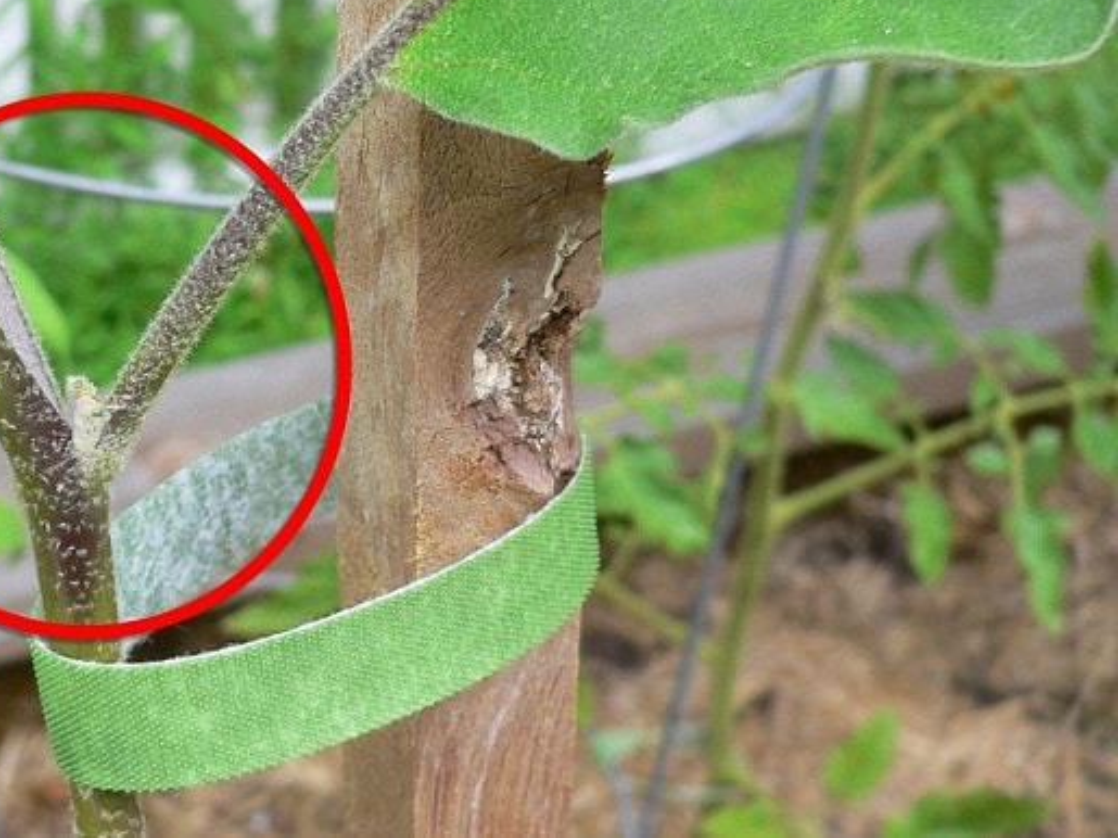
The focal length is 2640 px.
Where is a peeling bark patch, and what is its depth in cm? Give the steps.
Pixel: (528, 372)
Endpoints: (513, 476), (565, 229)
Size in pixels = sqrt((565 - 513)**2 + (476 - 229)**2) = 252 px
True size ~ 3.4 cm
Distance = focal length * true size / size in pixels = 2640 * 3.4 / 252 = 35.6 cm
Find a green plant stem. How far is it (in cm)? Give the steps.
Pixel: (780, 391)
Endpoints: (715, 776), (891, 66)
Size in pixels = sqrt((891 - 715)**2 + (776 - 66)**2) = 731 px
True size ~ 17.9 cm
Distance = focal length * true size / size in pixels = 2640 * 17.9 / 731 = 64.6 cm
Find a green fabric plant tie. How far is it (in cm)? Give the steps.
Pixel: (313, 654)
Endpoints: (53, 737), (595, 559)
Size in pixels = sqrt((595 - 53)**2 + (737 - 559)**2) = 570 px
True size ~ 7.4 cm
Distance = focal length * true size / size in pixels = 2640 * 7.4 / 570 = 34.3 cm
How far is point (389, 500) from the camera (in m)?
0.368
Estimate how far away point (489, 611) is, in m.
0.350
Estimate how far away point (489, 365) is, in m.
0.356
